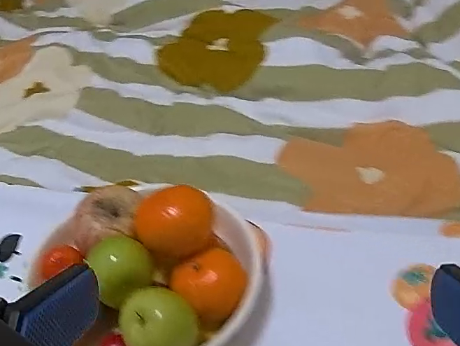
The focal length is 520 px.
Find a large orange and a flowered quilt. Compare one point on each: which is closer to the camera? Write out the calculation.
Large orange: at (172, 218), depth ~ 37.3 cm
Flowered quilt: at (432, 104), depth ~ 82.9 cm
Depths: 37.3 < 82.9
Answer: large orange
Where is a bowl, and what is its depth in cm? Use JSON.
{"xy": [234, 231], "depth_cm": 43.0}
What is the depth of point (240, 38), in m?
1.039
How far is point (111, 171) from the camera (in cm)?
84.2
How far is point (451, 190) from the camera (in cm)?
70.6
